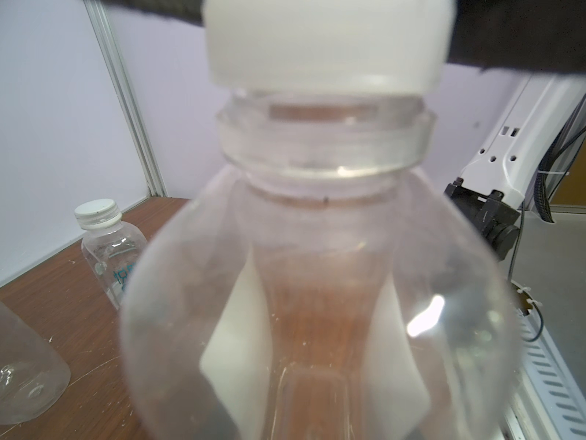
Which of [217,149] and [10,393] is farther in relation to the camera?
[217,149]

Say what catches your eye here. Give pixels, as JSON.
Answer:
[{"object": "cap", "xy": [329, 46]}]

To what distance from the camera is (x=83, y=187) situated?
0.57 meters

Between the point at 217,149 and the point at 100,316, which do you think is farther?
the point at 217,149

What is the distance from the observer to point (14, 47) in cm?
45.4

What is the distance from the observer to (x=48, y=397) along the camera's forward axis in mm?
261

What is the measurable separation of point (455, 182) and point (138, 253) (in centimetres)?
40.4

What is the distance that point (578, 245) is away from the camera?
0.43m

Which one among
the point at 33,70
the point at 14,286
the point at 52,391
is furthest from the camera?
the point at 33,70

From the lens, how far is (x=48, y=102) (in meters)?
0.50

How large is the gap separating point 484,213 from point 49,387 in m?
0.52

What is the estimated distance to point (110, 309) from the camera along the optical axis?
0.37 m

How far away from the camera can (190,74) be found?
580 mm

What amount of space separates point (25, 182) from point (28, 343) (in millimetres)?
361

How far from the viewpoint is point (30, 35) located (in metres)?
0.47

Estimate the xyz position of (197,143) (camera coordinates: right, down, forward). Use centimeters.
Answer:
(-24.3, -17.9, 65.3)

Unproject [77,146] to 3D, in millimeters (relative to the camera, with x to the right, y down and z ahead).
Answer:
(-458, -145, 549)

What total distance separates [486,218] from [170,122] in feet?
2.22
